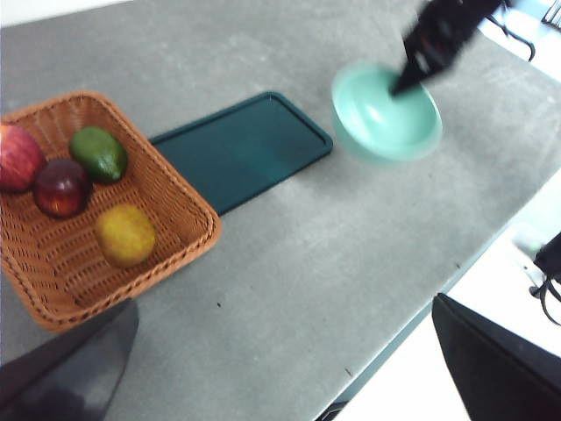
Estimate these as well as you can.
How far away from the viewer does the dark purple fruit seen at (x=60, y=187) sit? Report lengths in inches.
Depth: 17.0 in.
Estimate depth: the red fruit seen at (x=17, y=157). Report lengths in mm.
Roughly 438 mm from the viewpoint.
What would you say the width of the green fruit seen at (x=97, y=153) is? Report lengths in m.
Roughly 0.051 m.
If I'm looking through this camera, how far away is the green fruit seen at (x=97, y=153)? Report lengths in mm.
The green fruit seen at (x=97, y=153) sits about 472 mm away.
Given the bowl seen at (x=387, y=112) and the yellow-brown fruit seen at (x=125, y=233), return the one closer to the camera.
The yellow-brown fruit, it seems.
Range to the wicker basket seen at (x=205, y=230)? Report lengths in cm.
43.9 cm from the camera.
